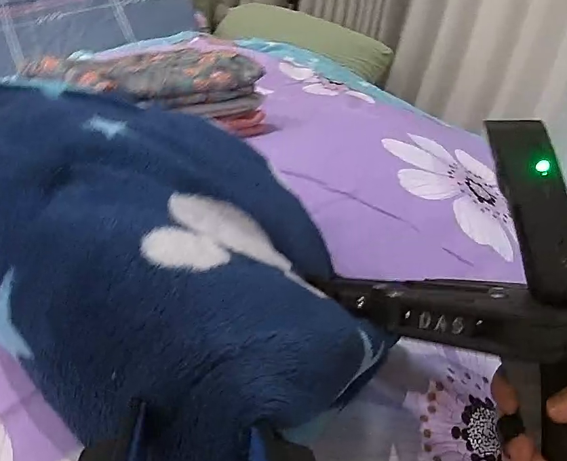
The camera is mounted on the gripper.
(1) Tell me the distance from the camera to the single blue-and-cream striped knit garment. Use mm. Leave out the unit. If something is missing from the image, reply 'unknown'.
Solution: unknown
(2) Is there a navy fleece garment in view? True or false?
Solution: True
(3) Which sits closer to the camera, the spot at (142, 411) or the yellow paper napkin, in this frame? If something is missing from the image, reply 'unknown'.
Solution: unknown
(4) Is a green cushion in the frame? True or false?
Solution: True
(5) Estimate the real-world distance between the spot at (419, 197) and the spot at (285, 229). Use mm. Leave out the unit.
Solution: 247
